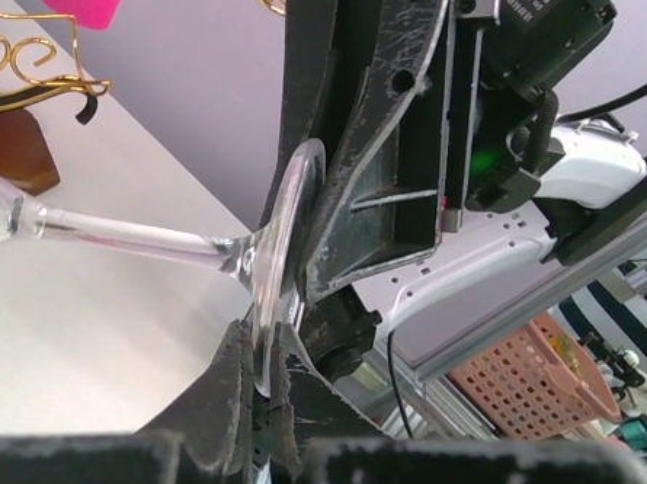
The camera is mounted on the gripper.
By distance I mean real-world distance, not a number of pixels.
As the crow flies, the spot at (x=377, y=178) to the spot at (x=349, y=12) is six centimetres.
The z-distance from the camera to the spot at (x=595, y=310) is one hundred twenty-five centimetres.
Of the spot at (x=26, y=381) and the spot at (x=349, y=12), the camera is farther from the spot at (x=26, y=381).
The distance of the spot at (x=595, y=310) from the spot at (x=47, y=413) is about one hundred sixteen centimetres.
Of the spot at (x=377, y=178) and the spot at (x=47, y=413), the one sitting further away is the spot at (x=47, y=413).
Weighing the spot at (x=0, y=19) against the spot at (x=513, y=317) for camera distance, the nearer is the spot at (x=0, y=19).
